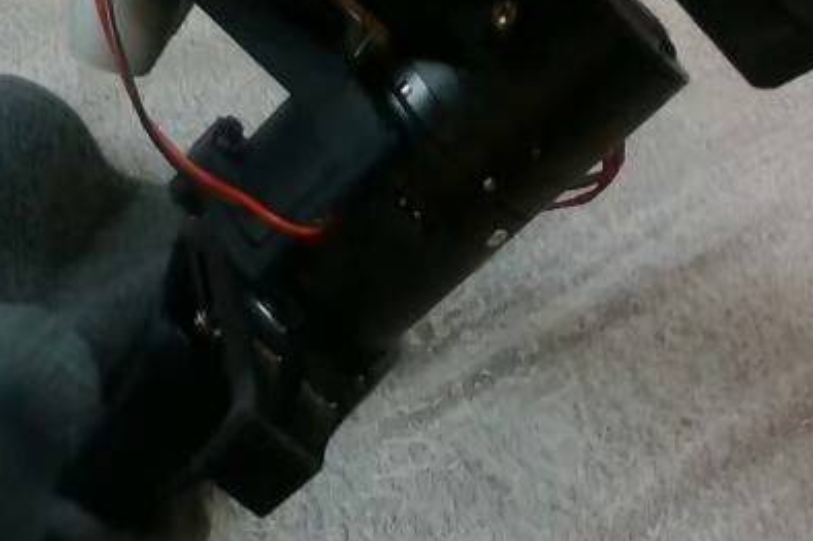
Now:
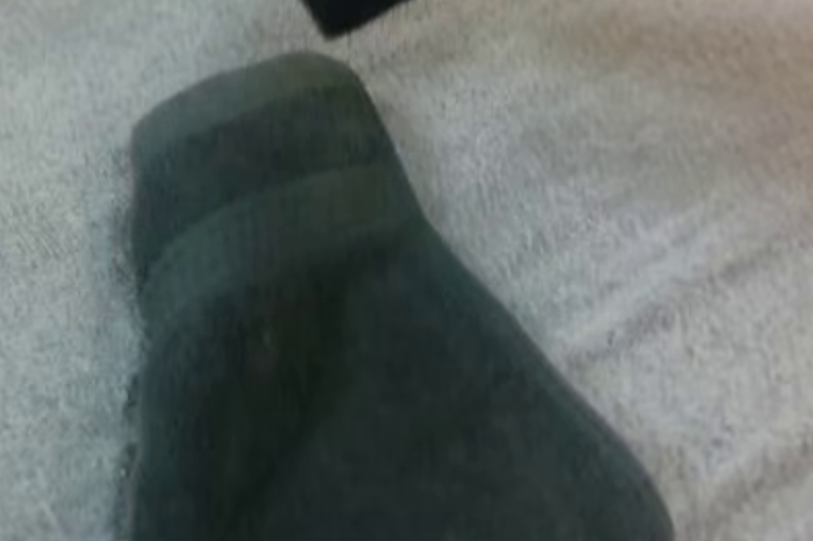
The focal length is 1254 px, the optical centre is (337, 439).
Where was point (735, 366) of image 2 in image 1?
[707, 353]
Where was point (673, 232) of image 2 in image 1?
[647, 224]
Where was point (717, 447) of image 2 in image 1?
[688, 430]
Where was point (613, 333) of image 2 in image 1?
[587, 320]
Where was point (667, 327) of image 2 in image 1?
[640, 315]
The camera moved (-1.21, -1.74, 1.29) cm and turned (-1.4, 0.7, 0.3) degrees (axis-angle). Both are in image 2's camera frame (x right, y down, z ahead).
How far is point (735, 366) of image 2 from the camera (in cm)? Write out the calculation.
Same point in image 1: (707, 353)
Lens distortion: small
Without the rotation = (707, 353) rotated by (1.4, -0.7, -0.3) degrees = (691, 321)
Disparity in y = 321 - 366 = -45 px
Pixels from centre = 321 - 439 = -118 px
Depth = (focal length · move down - pixels from centre · move ahead) / disparity = (1254 · (-1.74) - (-118) · 1.29) / (-45) = (-2181.96 - (-152.22)) / (-45) = -2029.74 / (-45) = 45.1 cm
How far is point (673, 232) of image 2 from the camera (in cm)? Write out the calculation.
Same point in image 1: (647, 224)
Lens distortion: small
Without the rotation = (647, 224) rotated by (1.4, -0.7, -0.3) degrees = (631, 191)
Disparity in x = 631 - 673 = -42 px
Pixels from centre = 631 - 337 = 294 px
Depth = (focal length · move right - pixels from centre · move ahead) / disparity = (1254 · (-1.21) - 294 · 1.29) / (-42) = (-1517.34 - 379.26) / (-42) = -1896.6 / (-42) = 45.2 cm
